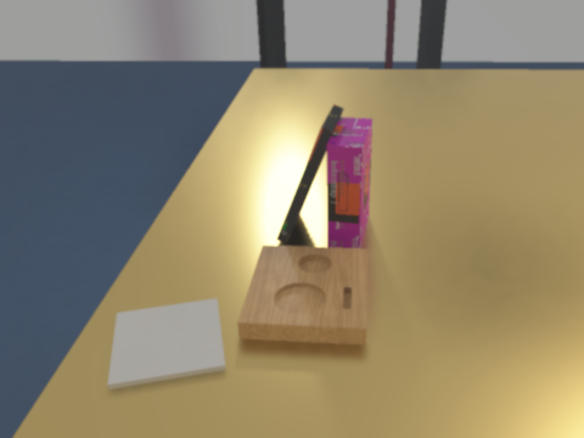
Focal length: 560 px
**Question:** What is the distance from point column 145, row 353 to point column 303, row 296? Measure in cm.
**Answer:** 13.1

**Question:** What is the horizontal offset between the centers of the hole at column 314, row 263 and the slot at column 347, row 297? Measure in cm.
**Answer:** 5.7

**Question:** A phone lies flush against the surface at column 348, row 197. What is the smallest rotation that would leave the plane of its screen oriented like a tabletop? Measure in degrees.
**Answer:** 90

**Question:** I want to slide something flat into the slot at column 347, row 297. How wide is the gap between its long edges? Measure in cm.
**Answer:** 0.7

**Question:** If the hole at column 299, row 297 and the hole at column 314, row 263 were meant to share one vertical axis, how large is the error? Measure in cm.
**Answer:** 5.2

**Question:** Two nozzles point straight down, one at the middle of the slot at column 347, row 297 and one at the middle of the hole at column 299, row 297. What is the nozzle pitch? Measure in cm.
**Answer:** 3.8

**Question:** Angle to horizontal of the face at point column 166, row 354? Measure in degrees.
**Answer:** 0

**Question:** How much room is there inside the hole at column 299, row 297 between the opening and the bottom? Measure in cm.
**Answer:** 0.5

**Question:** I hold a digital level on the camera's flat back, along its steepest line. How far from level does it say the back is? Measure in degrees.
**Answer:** 61

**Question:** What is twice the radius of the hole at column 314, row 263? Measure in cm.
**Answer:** 3.0

